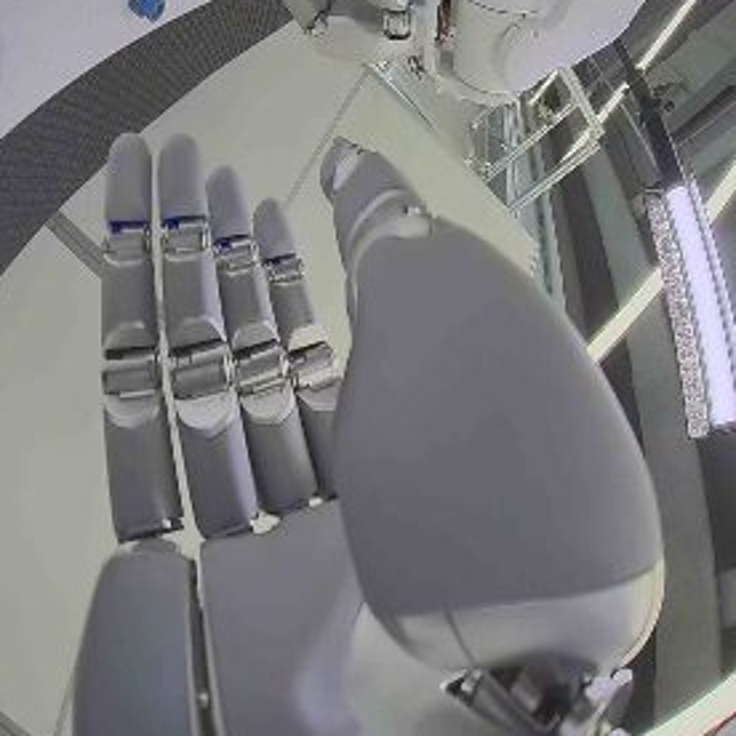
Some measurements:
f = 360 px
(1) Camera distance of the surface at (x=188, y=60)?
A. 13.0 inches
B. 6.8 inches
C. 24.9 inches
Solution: A.
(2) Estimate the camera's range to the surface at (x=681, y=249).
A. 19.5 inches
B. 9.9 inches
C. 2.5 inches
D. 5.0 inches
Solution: A.
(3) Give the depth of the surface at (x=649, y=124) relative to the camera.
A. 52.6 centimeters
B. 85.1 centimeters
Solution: A.
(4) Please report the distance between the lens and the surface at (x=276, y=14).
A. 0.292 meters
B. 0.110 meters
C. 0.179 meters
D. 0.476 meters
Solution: D.
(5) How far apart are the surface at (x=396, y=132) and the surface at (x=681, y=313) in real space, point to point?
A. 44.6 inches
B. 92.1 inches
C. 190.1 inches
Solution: A.
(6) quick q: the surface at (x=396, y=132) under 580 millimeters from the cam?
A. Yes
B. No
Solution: B.
